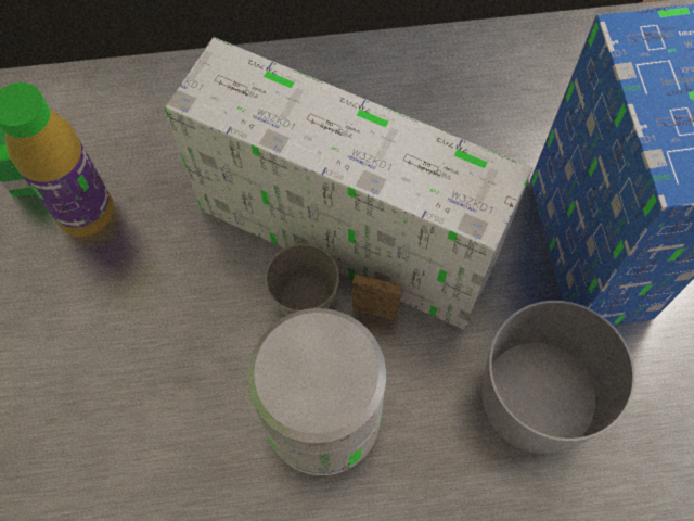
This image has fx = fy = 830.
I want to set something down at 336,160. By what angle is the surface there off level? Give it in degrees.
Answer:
0 deg
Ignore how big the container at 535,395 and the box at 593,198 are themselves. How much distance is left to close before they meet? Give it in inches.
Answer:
0.4 inches
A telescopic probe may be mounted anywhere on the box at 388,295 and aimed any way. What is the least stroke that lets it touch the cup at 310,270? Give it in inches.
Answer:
0.4 inches
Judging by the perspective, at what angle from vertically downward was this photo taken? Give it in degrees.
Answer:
24 deg
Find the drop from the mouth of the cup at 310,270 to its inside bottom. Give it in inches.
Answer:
1.5 inches
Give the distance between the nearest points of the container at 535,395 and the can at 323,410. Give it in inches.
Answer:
2.5 inches
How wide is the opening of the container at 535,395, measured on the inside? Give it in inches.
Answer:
3.2 inches
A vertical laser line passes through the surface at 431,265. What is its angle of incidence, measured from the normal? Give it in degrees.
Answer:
90 deg
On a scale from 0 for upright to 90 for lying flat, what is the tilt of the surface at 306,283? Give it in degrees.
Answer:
90 deg
